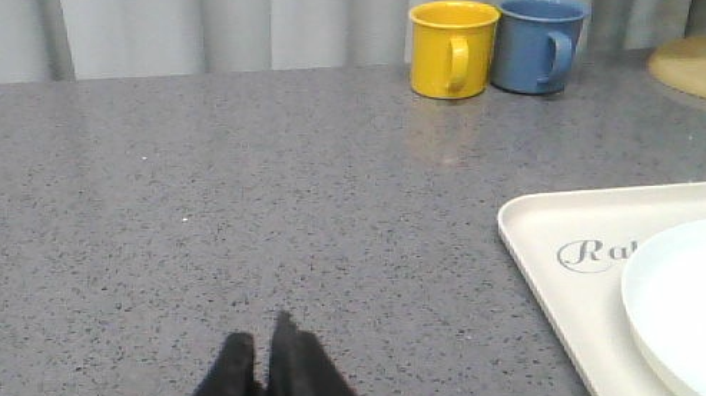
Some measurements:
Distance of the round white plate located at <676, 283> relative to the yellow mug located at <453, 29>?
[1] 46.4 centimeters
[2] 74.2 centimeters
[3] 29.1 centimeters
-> [3]
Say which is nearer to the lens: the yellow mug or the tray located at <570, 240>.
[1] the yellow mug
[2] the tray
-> [2]
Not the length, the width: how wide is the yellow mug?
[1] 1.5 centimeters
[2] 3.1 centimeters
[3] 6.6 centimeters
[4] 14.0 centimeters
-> [3]
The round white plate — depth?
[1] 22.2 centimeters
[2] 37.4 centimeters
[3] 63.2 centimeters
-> [2]
